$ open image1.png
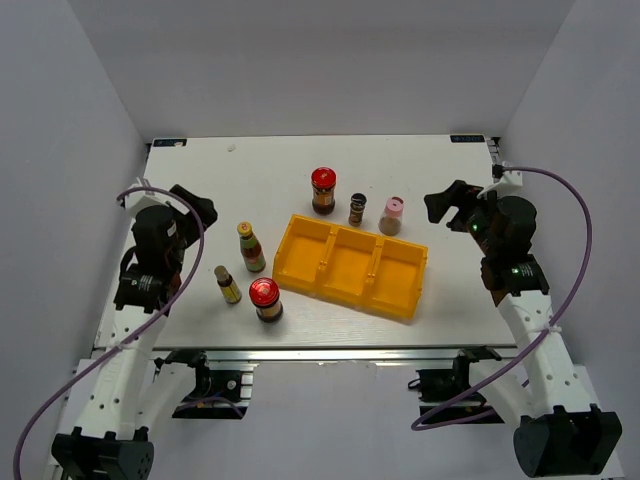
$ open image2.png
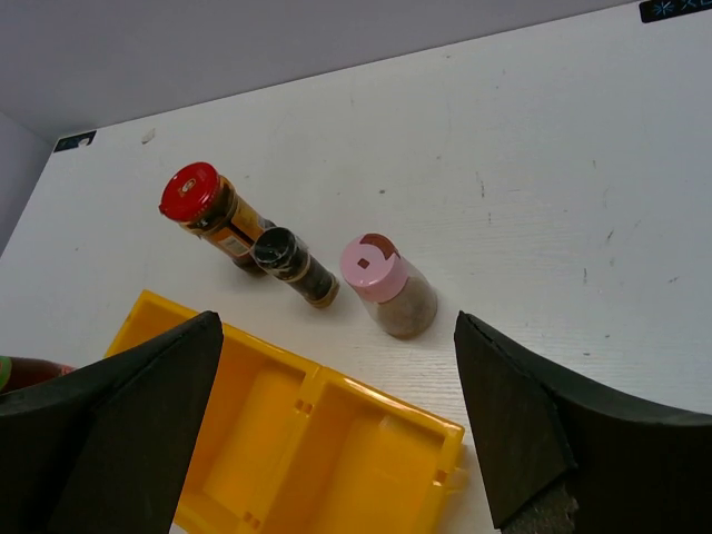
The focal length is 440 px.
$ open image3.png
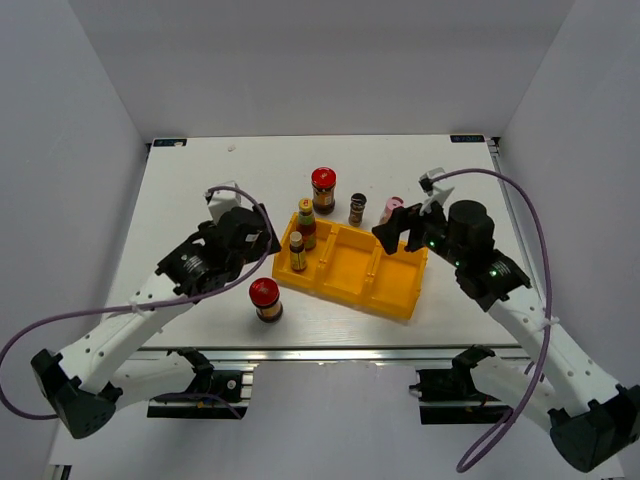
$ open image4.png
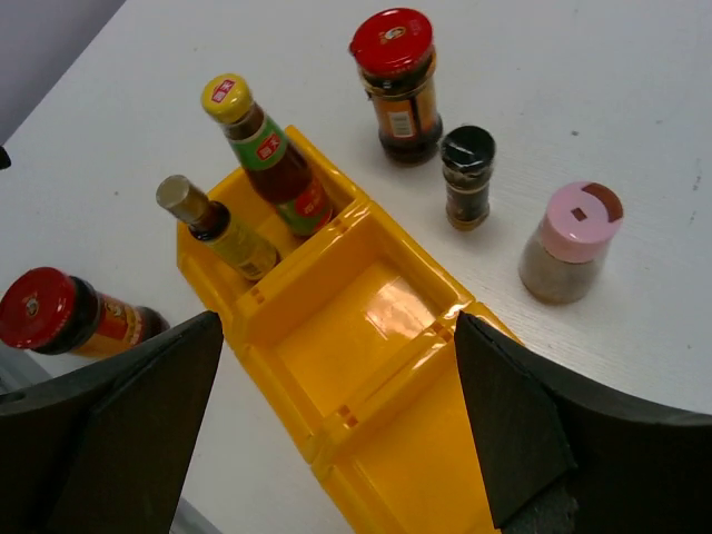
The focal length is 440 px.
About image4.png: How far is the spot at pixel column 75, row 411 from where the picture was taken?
72 mm or so.
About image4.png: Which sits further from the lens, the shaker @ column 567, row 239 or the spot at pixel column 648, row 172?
The spot at pixel column 648, row 172, I'd say.
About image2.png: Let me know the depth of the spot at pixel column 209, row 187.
407 mm from the camera.
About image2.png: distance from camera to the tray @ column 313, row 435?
Looks like 343 mm.
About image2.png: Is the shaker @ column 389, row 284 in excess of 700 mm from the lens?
no
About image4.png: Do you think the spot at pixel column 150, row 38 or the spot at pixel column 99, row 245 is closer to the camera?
The spot at pixel column 99, row 245 sits closer.
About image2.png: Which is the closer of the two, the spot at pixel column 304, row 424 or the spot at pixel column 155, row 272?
I'd say the spot at pixel column 304, row 424.
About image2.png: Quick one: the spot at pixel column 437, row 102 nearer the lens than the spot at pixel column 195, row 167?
no
